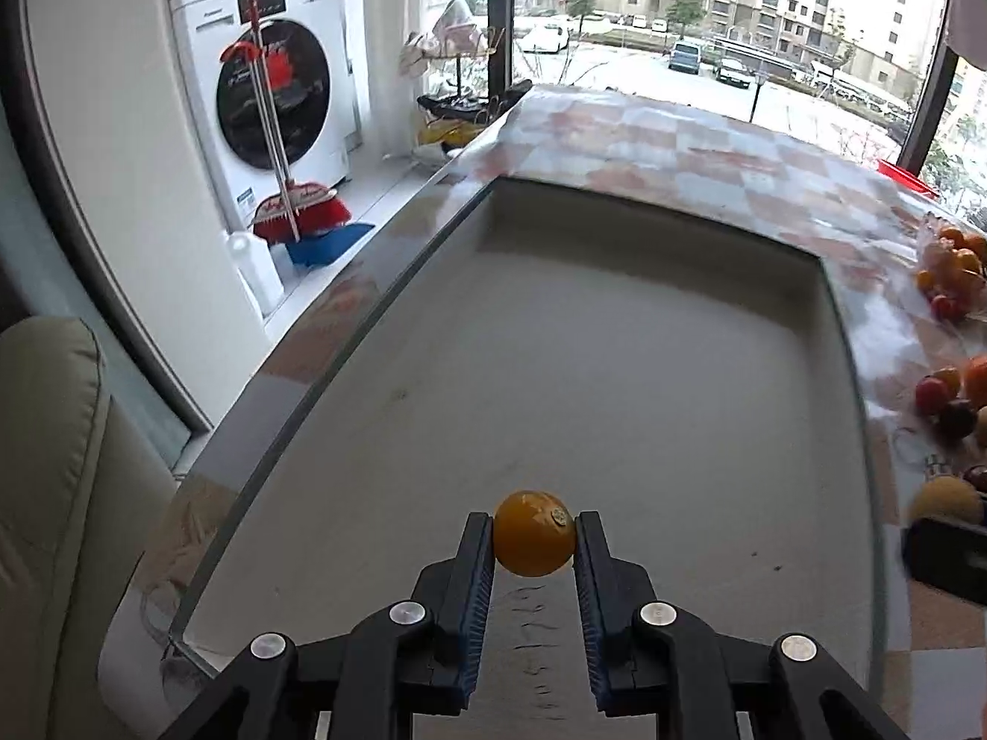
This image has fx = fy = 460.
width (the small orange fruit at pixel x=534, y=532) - 21 mm.
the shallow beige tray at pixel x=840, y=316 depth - 193 mm.
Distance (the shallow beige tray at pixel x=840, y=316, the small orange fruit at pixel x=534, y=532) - 192 mm.
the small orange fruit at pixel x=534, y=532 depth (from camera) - 111 mm.
